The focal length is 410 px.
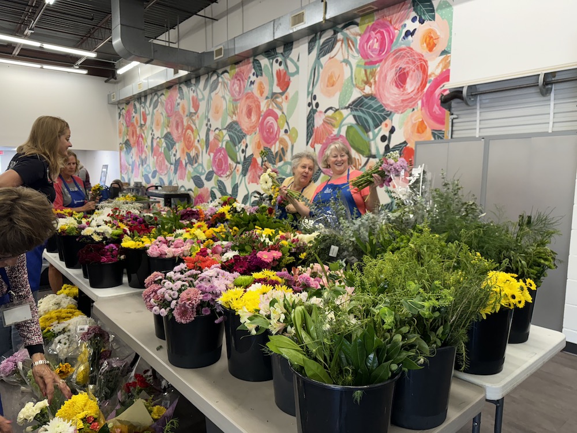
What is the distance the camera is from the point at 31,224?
4.20 feet

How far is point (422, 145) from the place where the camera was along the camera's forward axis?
3.67 meters

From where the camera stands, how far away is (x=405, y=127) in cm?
410

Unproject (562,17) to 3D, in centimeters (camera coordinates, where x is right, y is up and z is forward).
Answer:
(203, 148, 301)

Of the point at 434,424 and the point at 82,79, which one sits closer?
the point at 434,424

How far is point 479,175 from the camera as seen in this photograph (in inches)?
131

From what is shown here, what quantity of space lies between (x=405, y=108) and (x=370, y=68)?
0.67 metres

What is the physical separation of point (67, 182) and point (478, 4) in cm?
400

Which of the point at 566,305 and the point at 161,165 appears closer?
the point at 566,305

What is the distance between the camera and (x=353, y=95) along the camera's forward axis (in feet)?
15.1

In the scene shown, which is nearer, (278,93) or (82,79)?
(278,93)

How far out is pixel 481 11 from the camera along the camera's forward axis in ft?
11.1

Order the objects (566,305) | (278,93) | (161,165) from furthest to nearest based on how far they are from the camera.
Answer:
(161,165), (278,93), (566,305)

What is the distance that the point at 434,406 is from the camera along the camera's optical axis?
36.1 inches

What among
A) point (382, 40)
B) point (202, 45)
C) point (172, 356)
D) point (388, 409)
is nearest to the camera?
point (388, 409)

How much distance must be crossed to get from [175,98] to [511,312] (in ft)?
26.7

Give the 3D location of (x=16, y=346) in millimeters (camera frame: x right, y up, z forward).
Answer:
(-1251, -596, 1867)

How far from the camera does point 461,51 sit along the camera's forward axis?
11.7 feet

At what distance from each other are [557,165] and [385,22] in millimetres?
2272

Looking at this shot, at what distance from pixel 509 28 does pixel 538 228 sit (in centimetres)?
254

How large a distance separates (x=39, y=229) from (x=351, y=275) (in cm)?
100

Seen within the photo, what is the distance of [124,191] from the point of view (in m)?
8.83

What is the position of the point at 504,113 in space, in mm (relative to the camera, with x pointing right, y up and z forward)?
(1840, 877, 3457)
